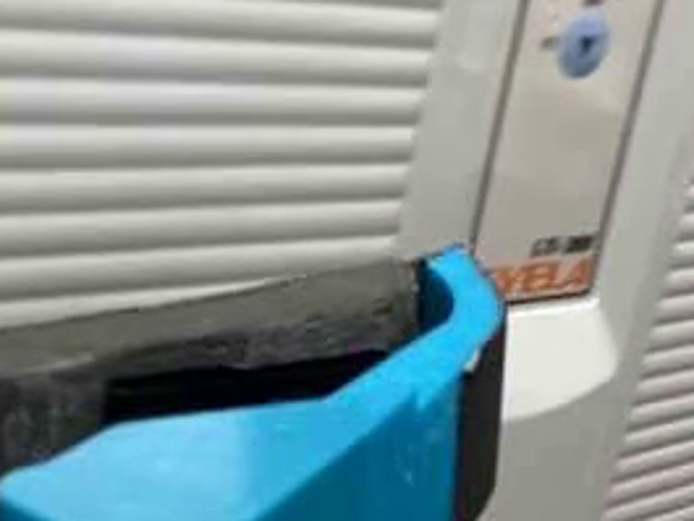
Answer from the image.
Input: If I'm looking through this camera, how far away is the control panel located at column 595, row 24? Roughly is fine. Spell it out.
Output: Twenty-three centimetres.
Input: what depth is the surface at column 415, row 71 at
Roughly is fine. Spell it out.
Output: Twenty-one centimetres.
Input: Which sits closer to the camera, the surface at column 480, row 142 or the surface at column 205, row 53, in this frame?
Output: The surface at column 205, row 53.
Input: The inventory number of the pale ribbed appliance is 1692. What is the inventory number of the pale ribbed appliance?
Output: The inventory number of the pale ribbed appliance is 1692.
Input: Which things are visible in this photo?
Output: A blue and black gripper part, a pale ribbed appliance, and a narrow panel with a round blue feature are visible.
Input: Find out if the surface at column 383, row 202 is farther than 40 centimetres from the camera
Write 1 for yes and 0 for no.
Output: 0
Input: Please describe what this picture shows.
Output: A bright blue and black gripper part is seen close up in front of a pale appliance with ribbed surfaces and a narrow panel bearing orange lettering.
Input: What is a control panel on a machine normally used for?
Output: Operating the machine
